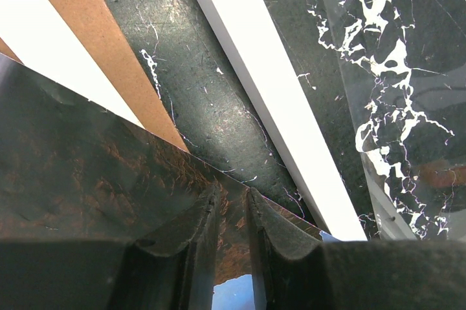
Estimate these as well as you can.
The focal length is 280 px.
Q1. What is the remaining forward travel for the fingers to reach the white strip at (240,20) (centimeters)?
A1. 4.2 cm.

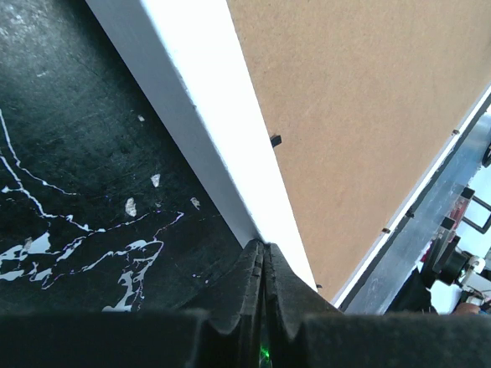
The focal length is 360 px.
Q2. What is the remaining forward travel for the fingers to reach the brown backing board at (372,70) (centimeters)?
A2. 6.9 cm.

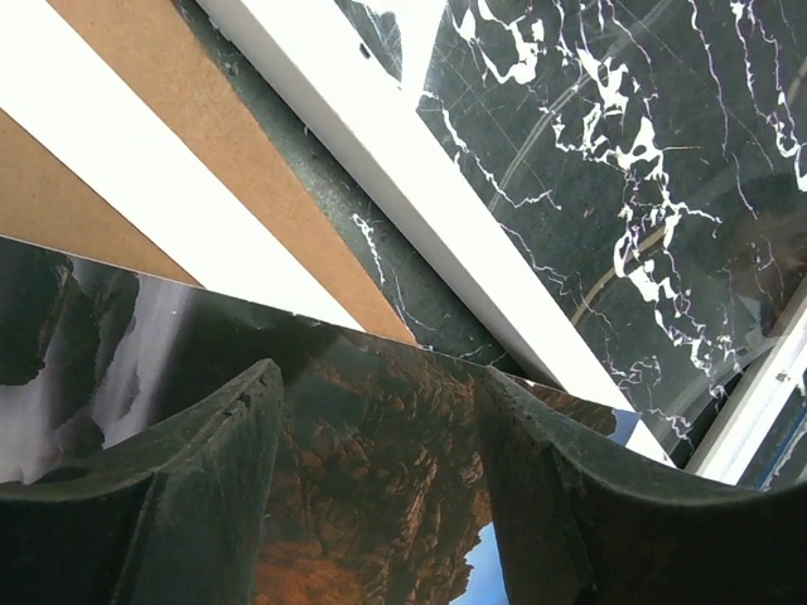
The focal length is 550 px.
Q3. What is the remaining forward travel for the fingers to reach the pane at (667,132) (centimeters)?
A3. 14.9 cm.

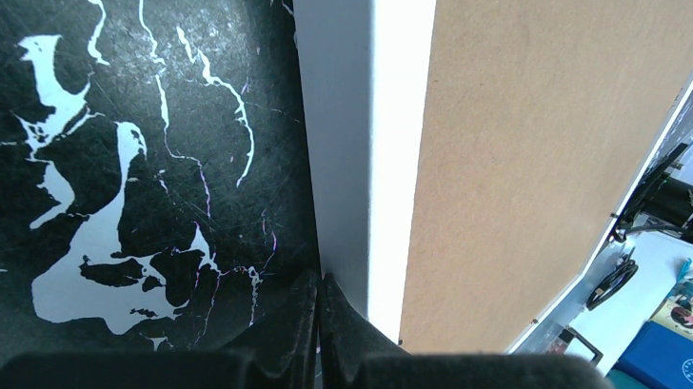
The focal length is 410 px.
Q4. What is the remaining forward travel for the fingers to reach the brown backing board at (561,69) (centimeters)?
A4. 6.7 cm.

